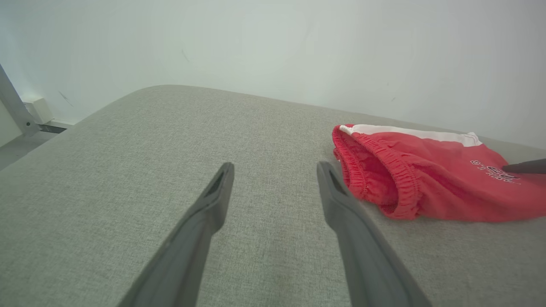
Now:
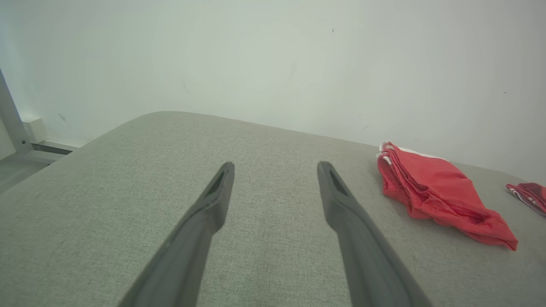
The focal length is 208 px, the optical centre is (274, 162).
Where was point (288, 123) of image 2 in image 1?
[303, 95]
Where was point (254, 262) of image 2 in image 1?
[246, 295]
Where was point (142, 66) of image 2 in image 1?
[136, 33]
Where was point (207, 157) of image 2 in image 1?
[198, 142]
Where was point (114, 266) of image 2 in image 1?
[69, 295]
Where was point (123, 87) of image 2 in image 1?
[118, 59]
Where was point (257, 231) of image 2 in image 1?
[254, 248]
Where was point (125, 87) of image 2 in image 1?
[120, 59]
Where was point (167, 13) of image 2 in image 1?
out of view
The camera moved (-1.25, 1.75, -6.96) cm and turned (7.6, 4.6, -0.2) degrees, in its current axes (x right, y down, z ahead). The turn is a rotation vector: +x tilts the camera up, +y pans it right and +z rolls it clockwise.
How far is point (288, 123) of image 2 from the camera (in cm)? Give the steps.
Match in image 1: (303, 95)
Lens distortion: small
Without the rotation = (303, 95) rotated by (-7.6, -4.6, 0.2) degrees = (286, 125)
Parallax in x = 286 - 288 = -2 px, too small to triangulate
Depth by eye ≈ 68.3 cm
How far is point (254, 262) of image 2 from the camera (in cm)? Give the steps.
Match in image 1: (246, 295)
Lens distortion: small
Without the rotation = (246, 295) rotated by (-7.6, -4.6, 0.2) degrees = (224, 340)
Parallax in y = 340 - 262 = 78 px
Pixels from centre = 340 - 162 = 178 px
Depth = (focal length · move down - pixels from centre · move ahead) / parallax = (208 · 1.75 - 178 · (-6.96)) / 78 = (364 - (-1238.88)) / 78 = 1602.88 / 78 = 20.5 cm
